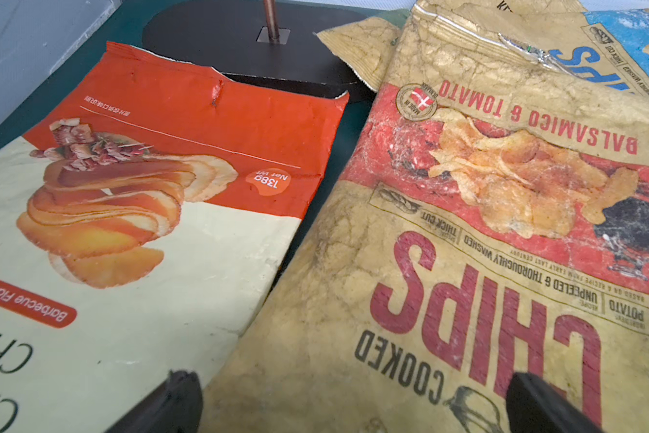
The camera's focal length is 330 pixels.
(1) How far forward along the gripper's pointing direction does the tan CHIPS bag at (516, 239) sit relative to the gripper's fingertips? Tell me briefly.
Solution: Around 0.089 meters to go.
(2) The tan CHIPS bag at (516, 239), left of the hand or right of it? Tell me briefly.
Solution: Right, as far as I can tell.
